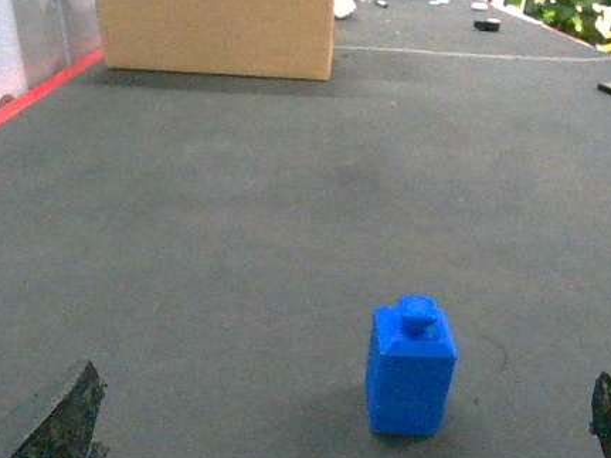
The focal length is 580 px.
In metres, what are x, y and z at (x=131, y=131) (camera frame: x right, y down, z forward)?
(-0.263, -0.147, 0.871)

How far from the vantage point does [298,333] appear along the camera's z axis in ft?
1.500

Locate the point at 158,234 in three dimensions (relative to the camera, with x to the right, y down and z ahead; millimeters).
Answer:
(-153, 6, 592)

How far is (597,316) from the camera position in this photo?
0.493m

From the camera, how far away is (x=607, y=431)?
95mm

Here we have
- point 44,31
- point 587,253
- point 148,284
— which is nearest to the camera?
point 148,284

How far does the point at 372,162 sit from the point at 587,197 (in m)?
0.279

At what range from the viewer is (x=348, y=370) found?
42.1cm

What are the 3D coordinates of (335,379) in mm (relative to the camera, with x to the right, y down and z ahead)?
(21, 110, 412)

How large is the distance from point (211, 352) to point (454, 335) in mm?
195

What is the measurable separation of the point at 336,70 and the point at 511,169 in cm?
58.3

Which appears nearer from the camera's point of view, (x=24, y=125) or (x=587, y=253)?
(x=587, y=253)

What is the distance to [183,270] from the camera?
53.4 centimetres

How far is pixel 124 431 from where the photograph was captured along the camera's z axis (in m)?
0.363

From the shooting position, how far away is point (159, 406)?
383 millimetres

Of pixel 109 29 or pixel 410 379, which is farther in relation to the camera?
pixel 109 29

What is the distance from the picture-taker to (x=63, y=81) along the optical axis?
1.103 meters

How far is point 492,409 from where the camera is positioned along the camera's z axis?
1.284 feet

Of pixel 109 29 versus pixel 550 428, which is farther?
pixel 109 29

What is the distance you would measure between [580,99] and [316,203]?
0.744 meters

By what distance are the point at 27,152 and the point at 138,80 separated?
0.395 metres

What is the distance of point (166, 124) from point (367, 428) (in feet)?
2.192

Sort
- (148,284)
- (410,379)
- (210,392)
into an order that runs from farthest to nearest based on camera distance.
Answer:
(148,284) → (210,392) → (410,379)
